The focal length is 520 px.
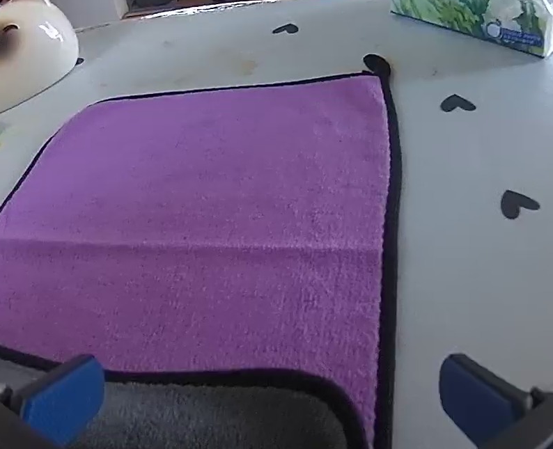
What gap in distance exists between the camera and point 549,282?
23.9cm

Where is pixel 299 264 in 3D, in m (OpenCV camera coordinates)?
(0.012, 0.021, 0.273)

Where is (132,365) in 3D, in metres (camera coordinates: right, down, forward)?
(-0.071, 0.070, 0.243)

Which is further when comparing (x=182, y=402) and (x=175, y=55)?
(x=175, y=55)

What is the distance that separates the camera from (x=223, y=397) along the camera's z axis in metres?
0.21

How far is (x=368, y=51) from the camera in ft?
1.47

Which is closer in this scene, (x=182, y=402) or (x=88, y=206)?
(x=182, y=402)

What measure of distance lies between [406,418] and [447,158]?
0.18 m

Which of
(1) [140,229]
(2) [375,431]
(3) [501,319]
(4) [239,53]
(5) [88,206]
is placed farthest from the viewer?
(4) [239,53]

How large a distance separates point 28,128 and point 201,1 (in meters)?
1.85

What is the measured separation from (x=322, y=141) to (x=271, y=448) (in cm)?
22.0

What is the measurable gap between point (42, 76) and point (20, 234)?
25.6 cm

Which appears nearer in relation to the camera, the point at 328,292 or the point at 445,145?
the point at 328,292

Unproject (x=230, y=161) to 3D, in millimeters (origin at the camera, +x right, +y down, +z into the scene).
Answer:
(-31, -43, 351)

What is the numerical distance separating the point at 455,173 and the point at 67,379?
0.27 metres

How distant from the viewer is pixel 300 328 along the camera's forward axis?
243 millimetres

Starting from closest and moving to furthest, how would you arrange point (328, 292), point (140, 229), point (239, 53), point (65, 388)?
point (65, 388) → point (328, 292) → point (140, 229) → point (239, 53)

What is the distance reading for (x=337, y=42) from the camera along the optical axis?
0.47m

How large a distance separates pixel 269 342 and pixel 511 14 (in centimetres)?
35.3

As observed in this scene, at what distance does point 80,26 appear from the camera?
7.250ft

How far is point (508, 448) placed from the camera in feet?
0.22

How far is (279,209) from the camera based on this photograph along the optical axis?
30.7 cm

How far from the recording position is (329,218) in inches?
11.59
